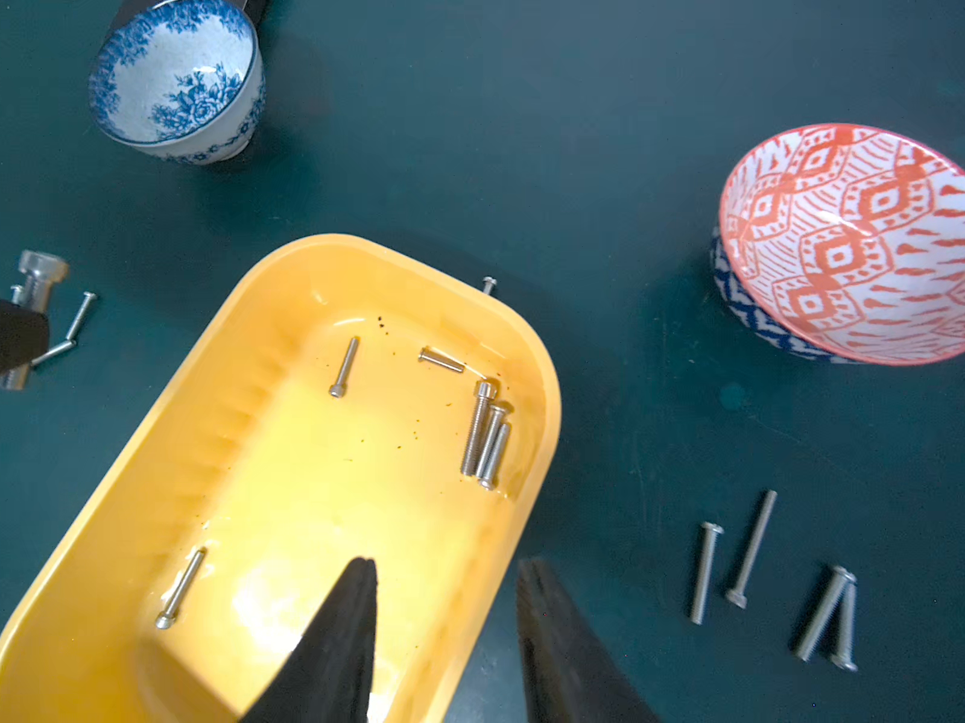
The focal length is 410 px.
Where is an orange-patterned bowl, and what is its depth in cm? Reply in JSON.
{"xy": [861, 229], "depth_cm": 22.1}
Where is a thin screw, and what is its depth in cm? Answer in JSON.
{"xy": [712, 531], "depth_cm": 20.4}
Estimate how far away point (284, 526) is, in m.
0.224
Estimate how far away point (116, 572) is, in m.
0.192
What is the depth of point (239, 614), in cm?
21.2
